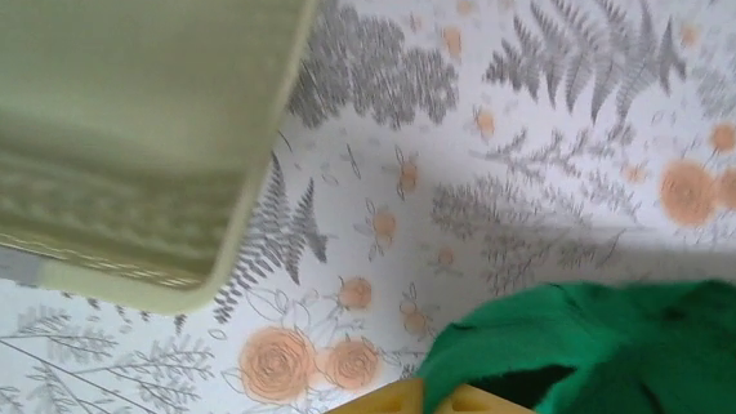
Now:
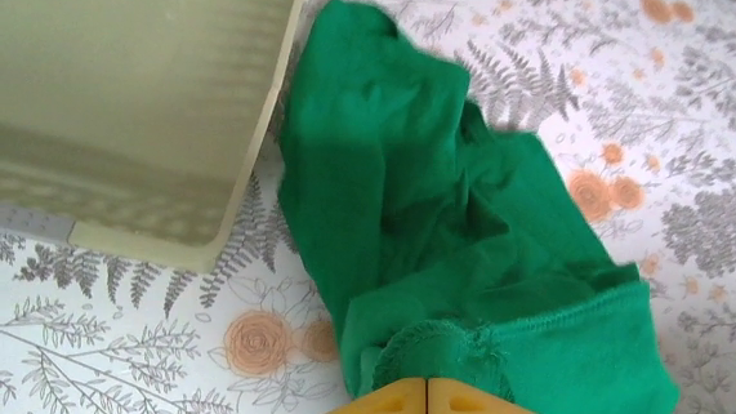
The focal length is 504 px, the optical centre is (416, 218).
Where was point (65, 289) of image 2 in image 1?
[70, 299]
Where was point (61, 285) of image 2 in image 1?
[65, 294]
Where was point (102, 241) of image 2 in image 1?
[75, 283]
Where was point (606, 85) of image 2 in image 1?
[727, 45]
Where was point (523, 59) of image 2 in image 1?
[620, 11]
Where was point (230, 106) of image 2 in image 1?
[252, 80]
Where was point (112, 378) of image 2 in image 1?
[120, 398]
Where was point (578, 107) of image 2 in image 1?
[685, 75]
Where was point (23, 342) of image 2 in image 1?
[28, 356]
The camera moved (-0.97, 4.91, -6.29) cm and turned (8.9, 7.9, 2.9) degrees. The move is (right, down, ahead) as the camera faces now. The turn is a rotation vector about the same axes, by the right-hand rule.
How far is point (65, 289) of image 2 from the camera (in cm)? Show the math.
Same point in image 1: (70, 299)
Lens distortion: small
With the camera's turn undone = (70, 299) rotated by (-8.9, -7.9, -2.9) degrees = (-55, 420)
Disparity in y = 420 − 289 = 131 px
Pixels from centre = 420 − 218 = 202 px
Depth = (focal length × move down − pixels from centre × move ahead) ÷ disparity = (504 × 4.91 − 202 × (-6.29)) ÷ 131 = (2474.64 − (-1270.58)) ÷ 131 = 3745.22 ÷ 131 = 28.6 cm
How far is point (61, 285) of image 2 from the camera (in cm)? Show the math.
Same point in image 1: (65, 294)
Lens distortion: small
With the camera's turn undone = (65, 294) rotated by (-8.9, -7.9, -2.9) degrees = (-62, 414)
Disparity in y = 414 − 285 = 129 px
Pixels from centre = 414 − 218 = 196 px
Depth = (focal length × move down − pixels from centre × move ahead) ÷ disparity = (504 × 4.91 − 196 × (-6.29)) ÷ 129 = (2474.64 − (-1232.84)) ÷ 129 = 3707.48 ÷ 129 = 28.7 cm
